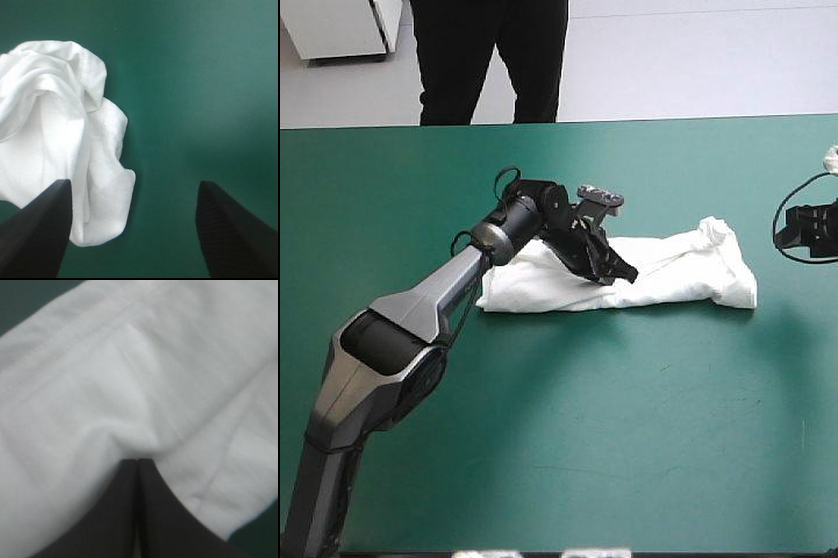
distance the T-shirt at (34, 116) and the spot at pixel (270, 22)
No need to be exact. Answer: approx. 17 centimetres
distance the spot at pixel (269, 133) and the spot at pixel (194, 118)
No need to be exact. Answer: approx. 5 centimetres
distance the spot at pixel (165, 85) and the spot at pixel (249, 83)
No need to be exact. Answer: approx. 6 centimetres
distance the spot at pixel (111, 98) and the spot at pixel (96, 146)
No need to be exact. Answer: approx. 5 centimetres
hey which is further back, the T-shirt at (34, 116) or the spot at pixel (111, 98) Answer: the spot at pixel (111, 98)
Check whether the distance from the camera to the spot at pixel (165, 85) is below 10 centimetres. Answer: no
Along the viewing direction, how far away is the spot at pixel (194, 118)? No need to be exact. Answer: approx. 21 centimetres
